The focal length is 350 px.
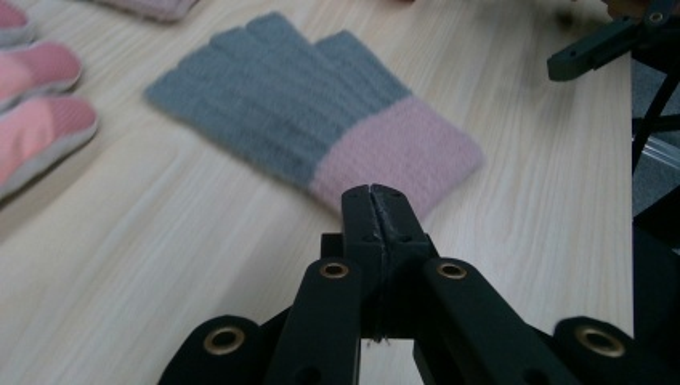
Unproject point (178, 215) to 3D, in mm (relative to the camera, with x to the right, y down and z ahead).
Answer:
(-71, 10, 152)

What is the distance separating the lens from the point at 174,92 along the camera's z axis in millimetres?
181

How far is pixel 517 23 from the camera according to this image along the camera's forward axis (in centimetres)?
26.7

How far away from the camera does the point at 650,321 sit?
0.26 meters

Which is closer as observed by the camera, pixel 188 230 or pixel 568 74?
pixel 188 230

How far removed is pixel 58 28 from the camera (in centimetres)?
19.0

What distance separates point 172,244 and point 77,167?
58 millimetres

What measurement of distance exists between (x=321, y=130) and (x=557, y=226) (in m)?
0.14

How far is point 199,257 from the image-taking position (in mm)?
145

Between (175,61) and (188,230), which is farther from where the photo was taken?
(175,61)

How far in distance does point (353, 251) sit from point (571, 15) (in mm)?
320

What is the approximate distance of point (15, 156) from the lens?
130mm

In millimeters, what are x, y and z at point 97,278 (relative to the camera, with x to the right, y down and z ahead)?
(-95, 33, 134)

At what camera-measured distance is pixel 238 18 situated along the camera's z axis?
21.8 cm

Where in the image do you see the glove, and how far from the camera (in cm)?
(321,137), 18.3 cm

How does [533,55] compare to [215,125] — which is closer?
[215,125]

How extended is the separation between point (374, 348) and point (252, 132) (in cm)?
11.7

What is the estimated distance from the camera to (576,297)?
0.543 ft
